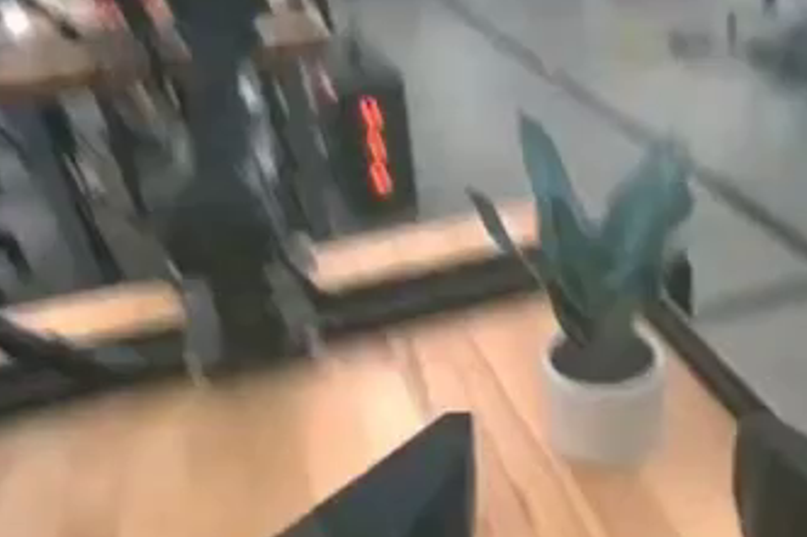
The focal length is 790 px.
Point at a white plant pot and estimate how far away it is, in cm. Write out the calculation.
Position in the image: (601, 414)
Opposite edges: (545, 398), (662, 398)
Size in pixels = 662 - 545 = 117 px
Actual size: about 8.7 cm
Distance = focal length * actual size / size in pixels = 790 * 8.7 / 117 = 58.7 cm
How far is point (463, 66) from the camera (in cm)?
416.9
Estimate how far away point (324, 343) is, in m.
0.77
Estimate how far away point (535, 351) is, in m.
0.74
